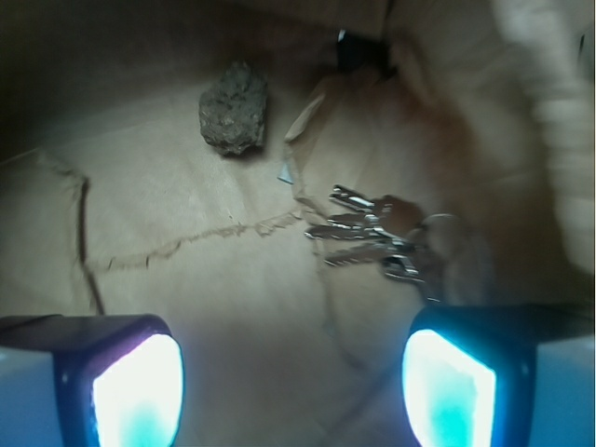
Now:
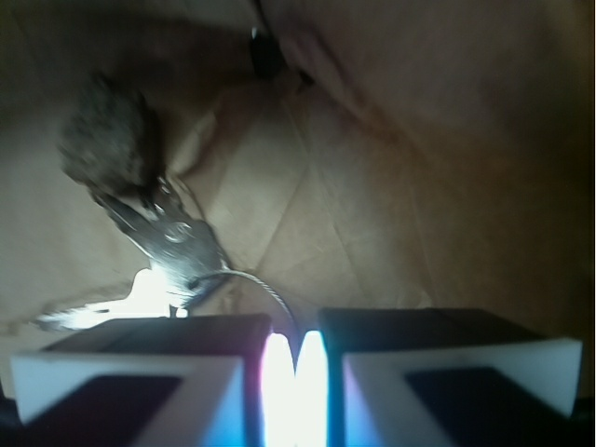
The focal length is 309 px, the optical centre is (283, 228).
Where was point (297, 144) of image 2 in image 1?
[370, 125]
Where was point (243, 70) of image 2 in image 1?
[330, 64]
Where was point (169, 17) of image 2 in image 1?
[280, 18]
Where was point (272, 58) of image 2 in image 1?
[354, 57]
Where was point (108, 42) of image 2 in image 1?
[232, 33]
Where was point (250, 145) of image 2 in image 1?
[334, 124]
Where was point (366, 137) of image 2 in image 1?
[426, 122]
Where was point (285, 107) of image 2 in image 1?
[361, 96]
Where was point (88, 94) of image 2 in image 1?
[230, 73]
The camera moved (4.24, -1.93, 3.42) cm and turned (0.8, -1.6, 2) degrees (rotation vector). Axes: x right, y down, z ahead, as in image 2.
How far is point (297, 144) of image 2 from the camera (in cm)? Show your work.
Same point in image 1: (370, 125)
Lens distortion: small
Without the rotation = (370, 125) rotated by (-0.8, 1.6, -2) degrees = (375, 126)
Parallax in x = 375 - 297 = 78 px
Pixels from centre = 375 - 283 = 92 px
Depth = (focal length × move right - pixels from centre × move ahead) / parallax = (309 × 4.24 - 92 × 3.42) / 78 = (1310.16 - 314.64) / 78 = 995.52 / 78 = 12.8 cm
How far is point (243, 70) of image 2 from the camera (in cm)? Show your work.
Same point in image 1: (330, 64)
Lens distortion: small
Without the rotation = (330, 64) rotated by (-0.8, 1.6, -2) degrees = (333, 67)
Parallax in x = 333 - 243 = 90 px
Pixels from centre = 333 - 283 = 50 px
Depth = (focal length × move right - pixels from centre × move ahead) / parallax = (309 × 4.24 - 50 × 3.42) / 90 = (1310.16 - 171) / 90 = 1139.16 / 90 = 12.7 cm
